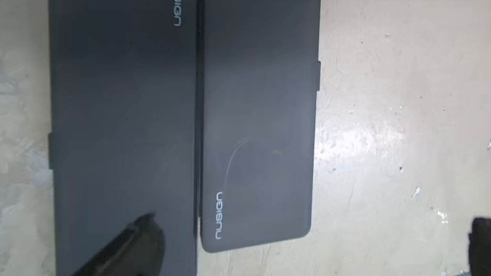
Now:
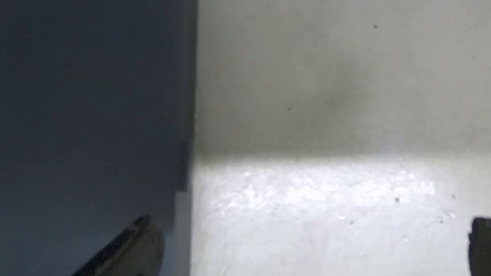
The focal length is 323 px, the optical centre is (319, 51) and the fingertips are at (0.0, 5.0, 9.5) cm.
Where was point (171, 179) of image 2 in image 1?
[313, 80]
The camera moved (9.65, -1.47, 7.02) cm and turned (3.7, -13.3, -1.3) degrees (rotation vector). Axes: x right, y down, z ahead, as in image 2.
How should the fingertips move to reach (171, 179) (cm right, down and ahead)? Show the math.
In image 1: (313, 80)
Lens distortion: small
Without the rotation = (313, 80) rotated by (-3.7, 13.3, 1.3) degrees = (388, 103)
Disparity in x = 388 − 171 = 217 px
Pixels from centre = 388 − 319 = 69 px
Depth = (focal length × move right − pixels from centre × move ahead) ÷ disparity = (323 × 9.65 − 69 × 7.02) ÷ 217 = (3116.95 − 484.38) ÷ 217 = 2632.57 ÷ 217 = 12.1 cm
Right of the camera ≈ -5.6 cm
Down from the camera ≈ 4.5 cm
From the fingertips = (right, down, depth) − fingertips = (-5.6, 4.5, 12.1) − (0.0, 5.0, 9.5) = (-5.6, -0.5, 2.6) cm
Is that point where the fingertips would close? no
